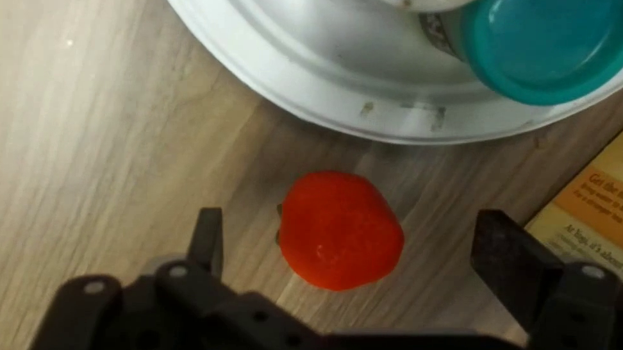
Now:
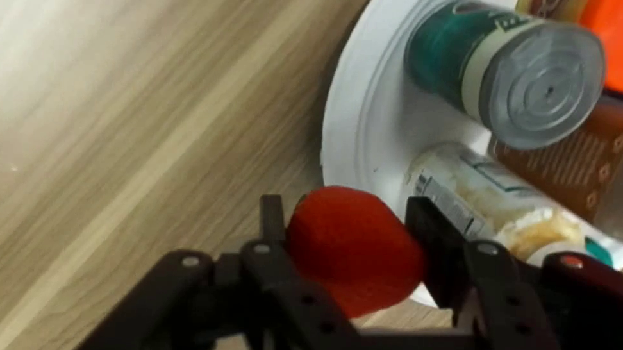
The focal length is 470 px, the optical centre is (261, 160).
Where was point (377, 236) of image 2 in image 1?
moved
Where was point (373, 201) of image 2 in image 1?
moved
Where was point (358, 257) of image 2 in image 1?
moved
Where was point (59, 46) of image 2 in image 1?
out of view
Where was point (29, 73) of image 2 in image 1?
out of view
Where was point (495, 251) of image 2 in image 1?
on the gripper
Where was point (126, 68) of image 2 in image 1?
out of view
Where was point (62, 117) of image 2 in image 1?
out of view
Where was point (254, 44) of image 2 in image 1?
out of view
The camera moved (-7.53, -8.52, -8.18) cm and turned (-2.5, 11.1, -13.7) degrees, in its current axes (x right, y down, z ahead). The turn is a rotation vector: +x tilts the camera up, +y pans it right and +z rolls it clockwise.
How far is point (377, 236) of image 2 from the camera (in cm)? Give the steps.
Same point in image 1: it moved, so can't triangulate
Depth ≈ 14.3 cm
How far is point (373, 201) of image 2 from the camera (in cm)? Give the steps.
Same point in image 1: it moved, so can't triangulate
Depth ≈ 15.7 cm
